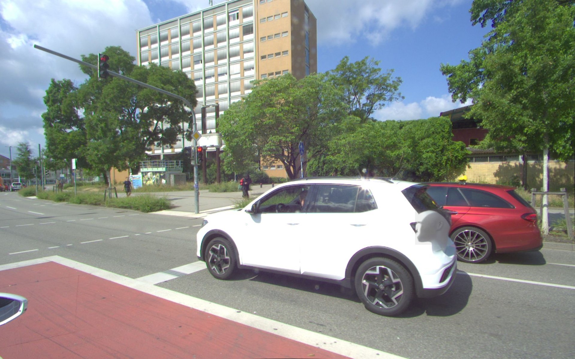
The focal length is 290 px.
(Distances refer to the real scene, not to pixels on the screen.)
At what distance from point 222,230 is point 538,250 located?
214 inches

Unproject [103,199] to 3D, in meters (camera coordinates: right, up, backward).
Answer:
(-12.85, -1.01, -20.52)

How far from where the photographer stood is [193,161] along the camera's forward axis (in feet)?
155

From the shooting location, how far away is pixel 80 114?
47.5m

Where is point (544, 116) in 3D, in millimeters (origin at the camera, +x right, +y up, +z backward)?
(6747, 1739, -7726)

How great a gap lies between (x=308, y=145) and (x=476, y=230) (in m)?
16.3

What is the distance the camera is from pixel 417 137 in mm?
21018

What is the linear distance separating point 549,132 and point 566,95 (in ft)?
2.88

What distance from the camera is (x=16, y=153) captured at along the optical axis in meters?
39.3

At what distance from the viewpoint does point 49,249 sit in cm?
693

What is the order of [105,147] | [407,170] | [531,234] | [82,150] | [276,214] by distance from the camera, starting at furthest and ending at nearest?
[82,150] > [407,170] > [105,147] > [531,234] > [276,214]

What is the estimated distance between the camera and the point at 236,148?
679 inches

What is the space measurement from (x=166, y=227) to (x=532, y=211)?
9965 mm

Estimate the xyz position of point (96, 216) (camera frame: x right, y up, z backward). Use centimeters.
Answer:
(-910, -143, -1400)

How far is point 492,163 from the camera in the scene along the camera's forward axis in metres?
23.8

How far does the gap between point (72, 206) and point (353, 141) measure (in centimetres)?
1891

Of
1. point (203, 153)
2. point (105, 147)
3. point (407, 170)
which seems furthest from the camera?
point (407, 170)

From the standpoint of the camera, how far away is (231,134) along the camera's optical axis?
1840 centimetres

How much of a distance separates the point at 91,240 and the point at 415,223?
8257 mm

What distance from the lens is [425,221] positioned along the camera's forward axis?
3262 mm

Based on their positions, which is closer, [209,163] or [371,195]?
[371,195]

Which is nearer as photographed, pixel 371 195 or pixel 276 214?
pixel 371 195
